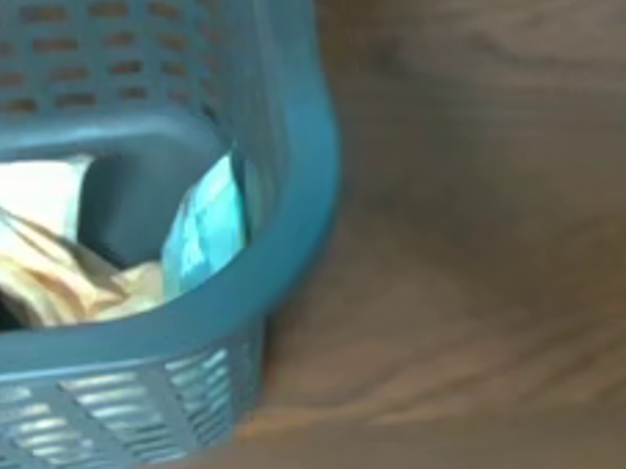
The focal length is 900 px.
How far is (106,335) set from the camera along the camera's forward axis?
0.261 meters

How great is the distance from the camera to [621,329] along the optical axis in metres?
0.552

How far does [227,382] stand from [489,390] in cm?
21.1

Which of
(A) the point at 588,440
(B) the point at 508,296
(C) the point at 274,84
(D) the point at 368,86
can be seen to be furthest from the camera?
(D) the point at 368,86

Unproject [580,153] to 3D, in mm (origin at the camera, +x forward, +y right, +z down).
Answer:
(617, 189, -57)

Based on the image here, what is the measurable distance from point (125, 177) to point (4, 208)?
0.083 metres

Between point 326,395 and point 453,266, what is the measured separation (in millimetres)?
120

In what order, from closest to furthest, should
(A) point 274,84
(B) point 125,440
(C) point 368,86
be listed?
(A) point 274,84, (B) point 125,440, (C) point 368,86

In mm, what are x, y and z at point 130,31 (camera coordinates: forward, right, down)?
(539, -102, -115)

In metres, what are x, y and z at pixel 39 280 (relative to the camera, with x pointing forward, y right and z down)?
(0.509, -0.147, 0.026)

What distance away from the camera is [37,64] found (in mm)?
554

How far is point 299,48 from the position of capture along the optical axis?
310 mm

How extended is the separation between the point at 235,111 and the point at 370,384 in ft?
0.610

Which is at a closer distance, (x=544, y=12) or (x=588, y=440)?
(x=588, y=440)

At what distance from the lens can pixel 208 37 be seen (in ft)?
1.743

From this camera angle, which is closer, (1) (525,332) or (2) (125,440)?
(2) (125,440)

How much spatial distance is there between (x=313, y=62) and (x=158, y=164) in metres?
0.299

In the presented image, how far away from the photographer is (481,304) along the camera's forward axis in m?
0.564

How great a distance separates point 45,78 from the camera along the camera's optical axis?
563 mm

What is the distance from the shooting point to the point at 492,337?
552 millimetres

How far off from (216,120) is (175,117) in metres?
0.028

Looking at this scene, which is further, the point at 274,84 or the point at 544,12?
the point at 544,12

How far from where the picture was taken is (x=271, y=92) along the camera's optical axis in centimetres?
30.9
